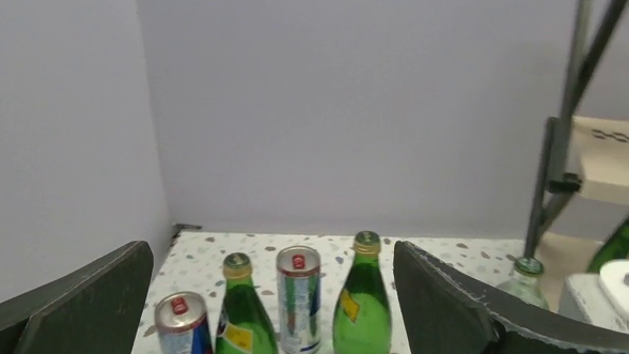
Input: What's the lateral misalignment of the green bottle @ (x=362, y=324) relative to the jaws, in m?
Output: right 0.082 m
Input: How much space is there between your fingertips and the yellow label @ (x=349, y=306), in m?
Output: ~0.322 m
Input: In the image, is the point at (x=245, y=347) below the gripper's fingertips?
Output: yes
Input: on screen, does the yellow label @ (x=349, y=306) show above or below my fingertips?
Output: below
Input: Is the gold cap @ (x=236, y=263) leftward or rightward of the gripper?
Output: left
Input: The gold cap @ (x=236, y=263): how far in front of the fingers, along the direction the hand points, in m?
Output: ~0.123 m
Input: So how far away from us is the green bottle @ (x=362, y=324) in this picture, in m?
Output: ~0.444 m
